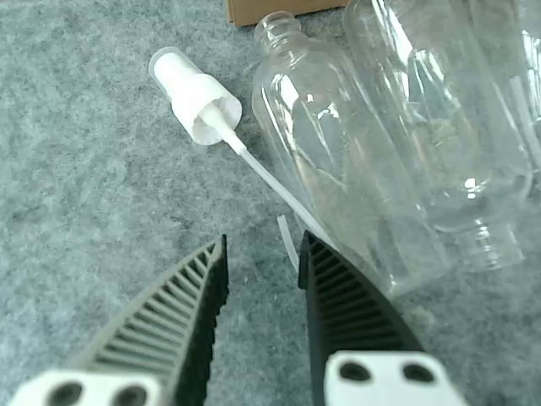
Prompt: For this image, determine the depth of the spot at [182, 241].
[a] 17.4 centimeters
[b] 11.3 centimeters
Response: a

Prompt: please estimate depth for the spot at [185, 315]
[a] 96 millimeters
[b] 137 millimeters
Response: a

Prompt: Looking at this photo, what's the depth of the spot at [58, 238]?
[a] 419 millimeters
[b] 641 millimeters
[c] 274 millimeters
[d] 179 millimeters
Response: d

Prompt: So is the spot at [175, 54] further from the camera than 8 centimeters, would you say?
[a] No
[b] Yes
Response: b

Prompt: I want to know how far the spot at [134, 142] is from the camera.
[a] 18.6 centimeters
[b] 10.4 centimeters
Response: a

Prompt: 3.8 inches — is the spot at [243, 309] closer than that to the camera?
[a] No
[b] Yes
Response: a

